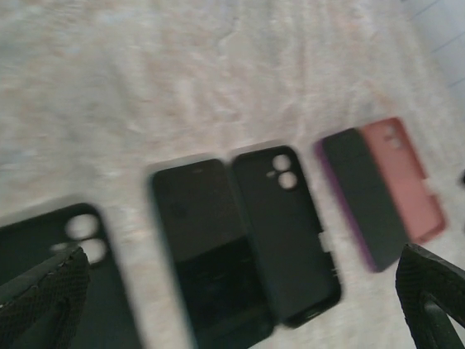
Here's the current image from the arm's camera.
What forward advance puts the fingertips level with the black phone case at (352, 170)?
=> 22.6 centimeters from the fingertips.
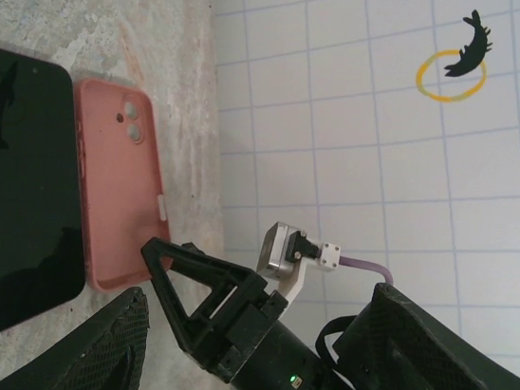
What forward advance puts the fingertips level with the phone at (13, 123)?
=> 11.8 centimeters from the fingertips.
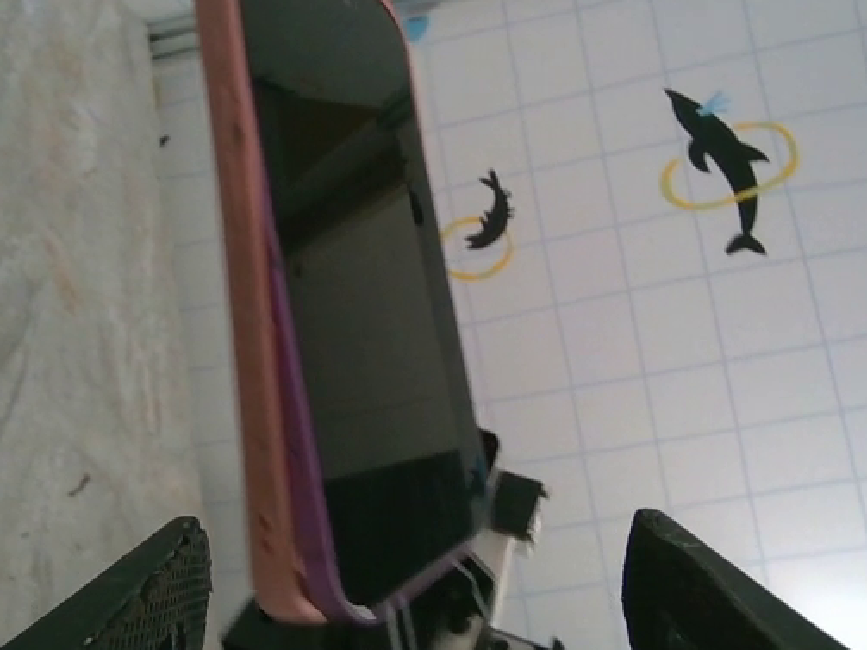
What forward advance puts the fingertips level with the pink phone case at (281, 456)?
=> 2.9 centimeters from the fingertips.
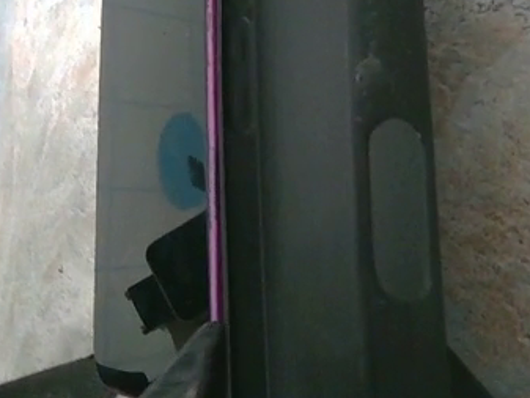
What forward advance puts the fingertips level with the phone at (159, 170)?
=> 6.1 centimeters from the fingertips.
